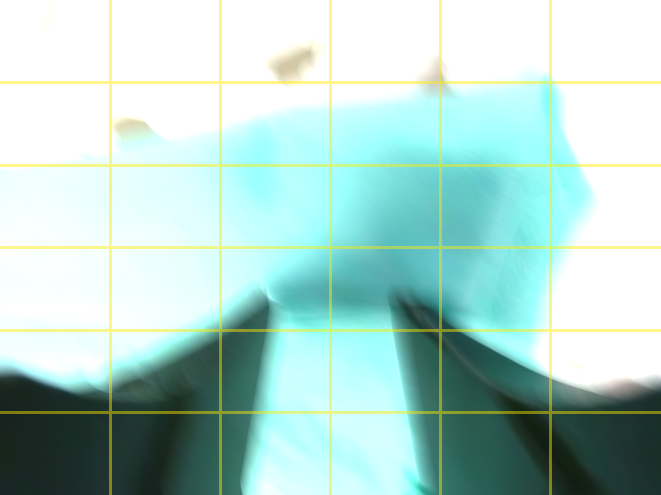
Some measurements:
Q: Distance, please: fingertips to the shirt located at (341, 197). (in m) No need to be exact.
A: I estimate 0.04 m.
